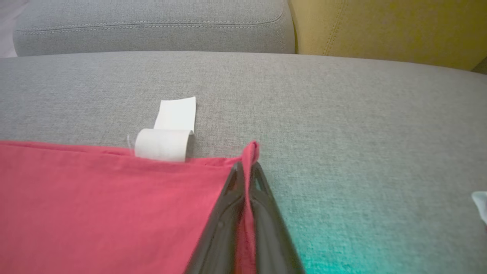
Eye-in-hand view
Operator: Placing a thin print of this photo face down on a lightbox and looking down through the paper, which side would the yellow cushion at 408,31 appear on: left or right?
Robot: left
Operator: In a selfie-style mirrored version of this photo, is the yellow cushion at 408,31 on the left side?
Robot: yes
